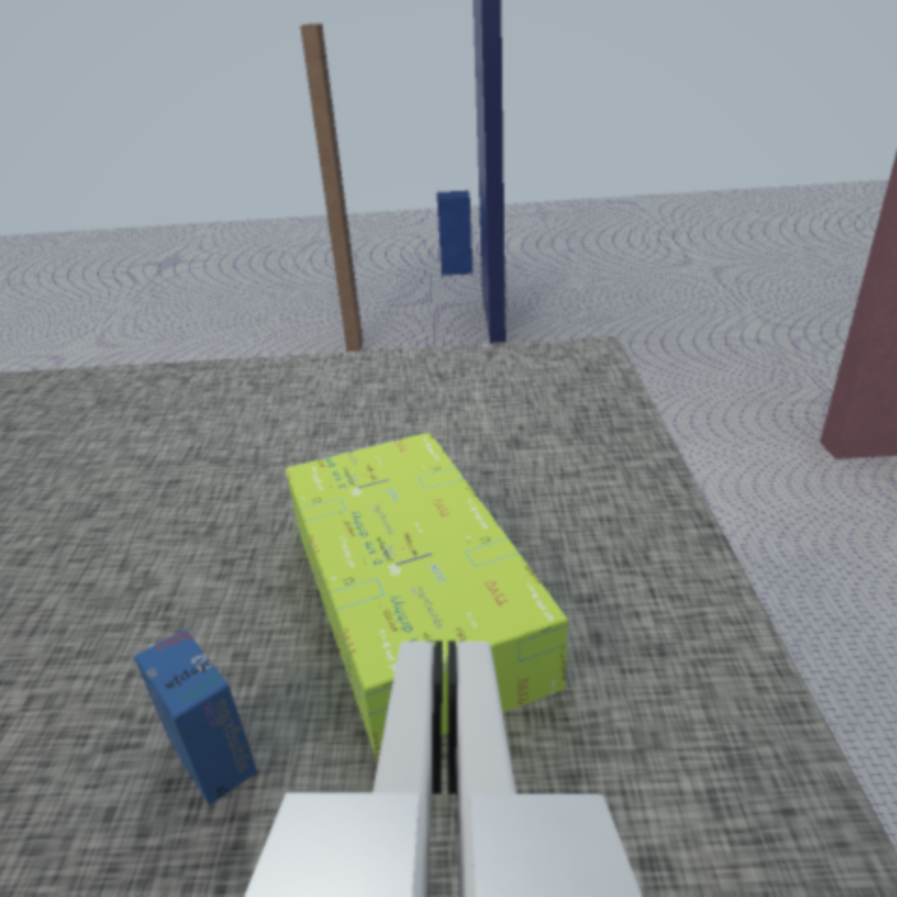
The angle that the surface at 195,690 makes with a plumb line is 89 degrees.
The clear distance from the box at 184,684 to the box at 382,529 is 5.1 centimetres.
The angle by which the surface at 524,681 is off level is 90 degrees.
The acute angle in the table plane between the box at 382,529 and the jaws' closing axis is 69 degrees.
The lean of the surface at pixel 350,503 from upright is 90 degrees.
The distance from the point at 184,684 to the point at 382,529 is 13.1 centimetres.
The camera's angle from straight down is 58 degrees.
